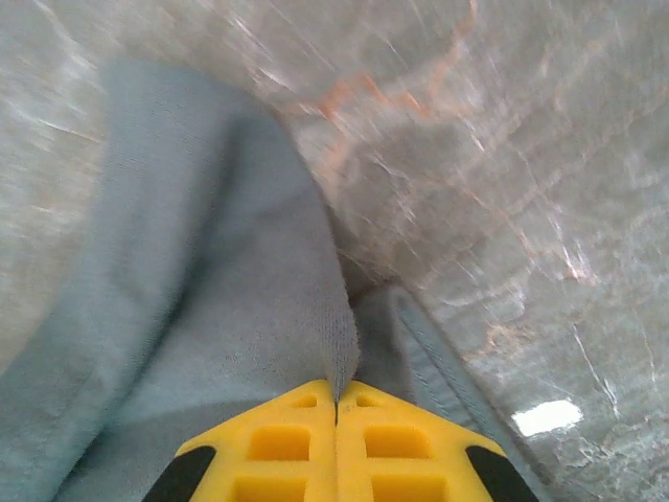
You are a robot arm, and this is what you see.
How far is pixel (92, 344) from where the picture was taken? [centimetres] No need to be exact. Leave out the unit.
14
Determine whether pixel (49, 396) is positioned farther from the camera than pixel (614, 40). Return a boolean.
True
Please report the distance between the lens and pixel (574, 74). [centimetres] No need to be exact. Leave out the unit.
11
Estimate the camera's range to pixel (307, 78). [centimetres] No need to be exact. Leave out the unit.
12
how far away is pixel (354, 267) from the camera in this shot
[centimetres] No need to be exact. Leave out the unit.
12
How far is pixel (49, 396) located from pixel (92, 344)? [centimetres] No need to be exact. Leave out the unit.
3
